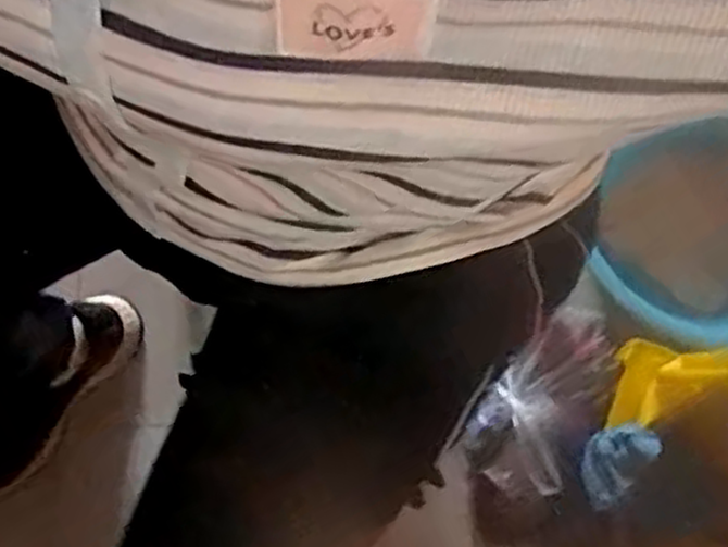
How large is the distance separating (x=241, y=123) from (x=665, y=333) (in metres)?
0.66

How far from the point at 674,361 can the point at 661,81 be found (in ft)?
2.03

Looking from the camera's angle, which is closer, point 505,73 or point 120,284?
point 505,73

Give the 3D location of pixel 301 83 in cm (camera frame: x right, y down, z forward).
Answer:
(-1.9, -5.7, 25.5)

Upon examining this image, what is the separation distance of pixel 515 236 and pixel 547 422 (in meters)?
0.39

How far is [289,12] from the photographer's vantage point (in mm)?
227

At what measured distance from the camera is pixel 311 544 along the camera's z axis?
492 mm

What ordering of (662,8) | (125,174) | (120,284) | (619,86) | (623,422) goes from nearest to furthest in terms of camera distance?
(662,8) → (619,86) → (125,174) → (623,422) → (120,284)

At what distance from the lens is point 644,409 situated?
798mm

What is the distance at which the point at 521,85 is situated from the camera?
0.25 meters

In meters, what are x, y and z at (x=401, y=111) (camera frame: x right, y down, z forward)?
(0.012, -0.050, 0.262)

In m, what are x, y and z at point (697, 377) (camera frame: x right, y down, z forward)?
(0.315, 0.098, 0.805)

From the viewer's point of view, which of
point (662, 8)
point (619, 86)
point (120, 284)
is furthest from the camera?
point (120, 284)

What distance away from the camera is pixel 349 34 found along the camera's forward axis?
229 mm

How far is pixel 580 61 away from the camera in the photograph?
23.8 centimetres

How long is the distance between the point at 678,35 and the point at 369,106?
9.1 cm

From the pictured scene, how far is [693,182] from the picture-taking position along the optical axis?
39.37 inches

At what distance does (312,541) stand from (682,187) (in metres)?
0.70

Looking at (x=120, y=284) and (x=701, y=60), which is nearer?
(x=701, y=60)

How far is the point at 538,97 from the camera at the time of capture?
0.825 ft

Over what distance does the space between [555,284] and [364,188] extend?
7.14 inches

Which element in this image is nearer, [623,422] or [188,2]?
[188,2]

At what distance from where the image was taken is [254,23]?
23.6 centimetres
